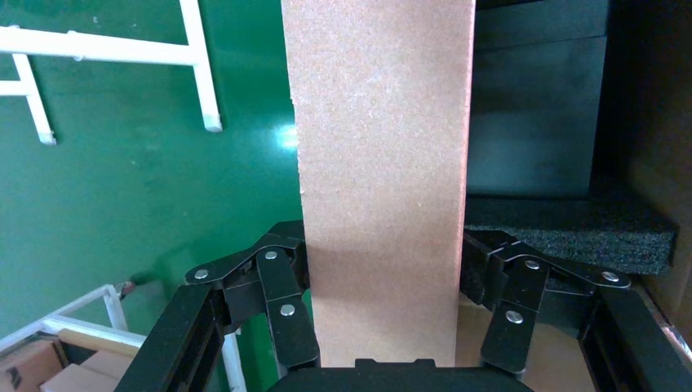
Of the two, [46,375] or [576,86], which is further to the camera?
[46,375]

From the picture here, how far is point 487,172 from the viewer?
0.43m

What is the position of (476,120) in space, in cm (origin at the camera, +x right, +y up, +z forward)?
(15.2, 9.3, 41.4)

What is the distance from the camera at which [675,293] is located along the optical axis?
0.32m

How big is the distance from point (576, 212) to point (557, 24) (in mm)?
191

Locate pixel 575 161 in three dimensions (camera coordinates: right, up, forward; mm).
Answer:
(253, 43, 390)

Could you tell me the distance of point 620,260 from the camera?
0.32m

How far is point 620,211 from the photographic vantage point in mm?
354

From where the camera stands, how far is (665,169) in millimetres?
337

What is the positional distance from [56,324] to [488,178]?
5.994ft

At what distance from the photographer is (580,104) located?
370 millimetres

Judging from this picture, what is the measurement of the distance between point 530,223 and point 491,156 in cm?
10.0

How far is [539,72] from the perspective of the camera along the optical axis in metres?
0.37

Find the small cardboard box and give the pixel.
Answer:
[383,179]

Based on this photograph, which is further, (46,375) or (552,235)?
(46,375)

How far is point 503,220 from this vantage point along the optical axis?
0.37 meters

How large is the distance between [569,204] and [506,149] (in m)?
0.09
